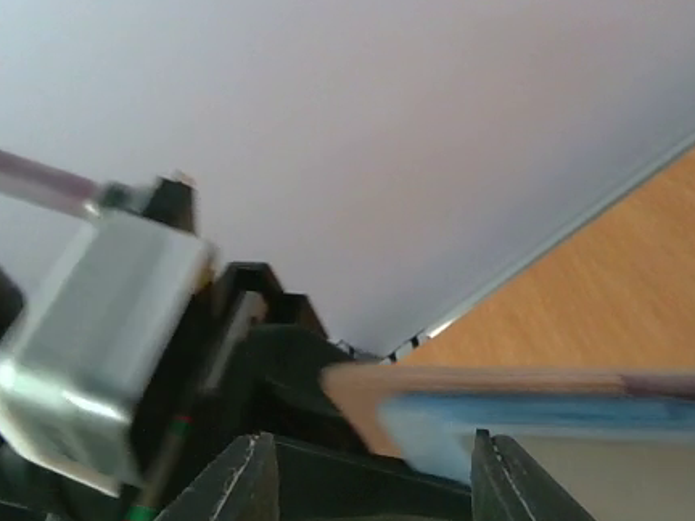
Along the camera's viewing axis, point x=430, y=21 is 0.515 metres out.
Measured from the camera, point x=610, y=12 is 0.521 metres away.
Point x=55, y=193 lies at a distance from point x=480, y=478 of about 0.101 metres.
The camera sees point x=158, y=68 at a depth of 0.518 metres.
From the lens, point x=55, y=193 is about 0.133 metres away.
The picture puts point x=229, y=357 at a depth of 0.168 metres.
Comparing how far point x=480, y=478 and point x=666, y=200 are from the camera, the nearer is point x=480, y=478.
